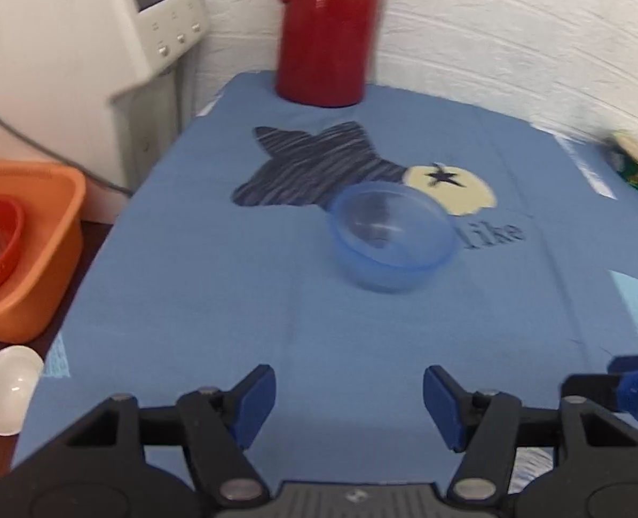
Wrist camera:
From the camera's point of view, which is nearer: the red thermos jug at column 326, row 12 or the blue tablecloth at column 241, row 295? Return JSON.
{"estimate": "blue tablecloth"}
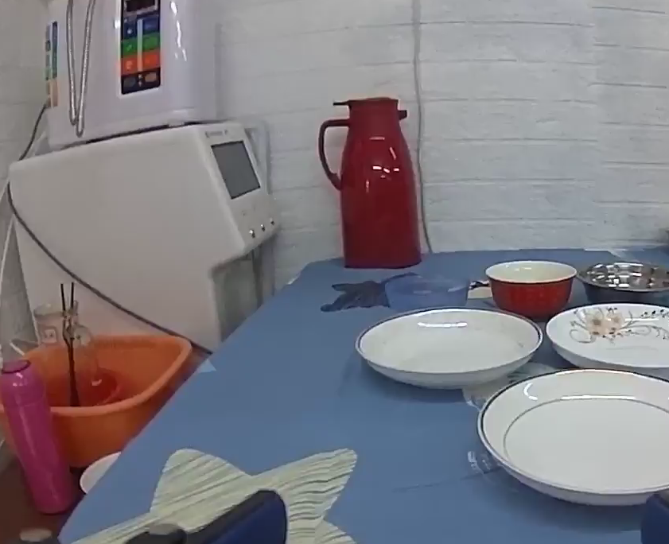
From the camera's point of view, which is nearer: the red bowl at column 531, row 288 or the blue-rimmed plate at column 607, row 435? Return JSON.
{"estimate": "blue-rimmed plate"}
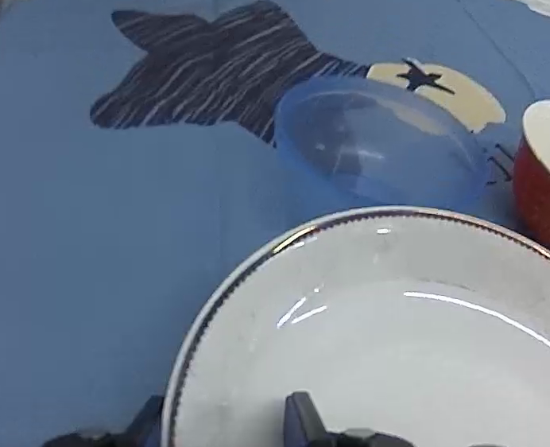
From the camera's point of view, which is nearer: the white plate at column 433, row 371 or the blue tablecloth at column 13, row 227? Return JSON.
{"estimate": "white plate"}
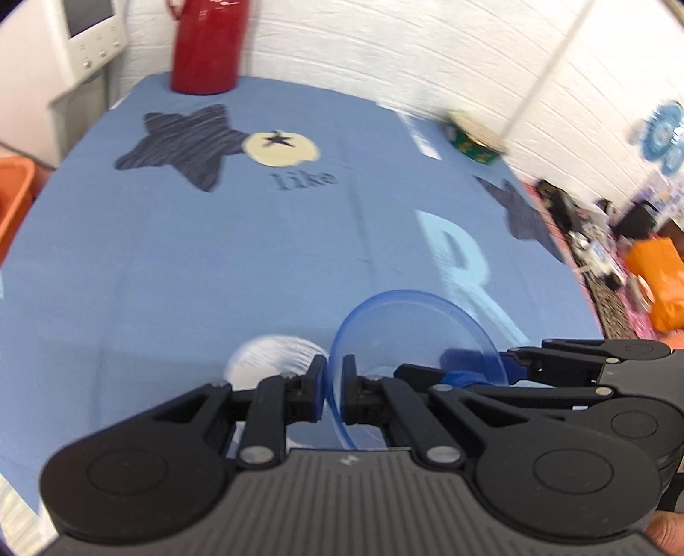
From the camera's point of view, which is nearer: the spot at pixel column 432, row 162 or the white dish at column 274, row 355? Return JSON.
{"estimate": "white dish at column 274, row 355"}
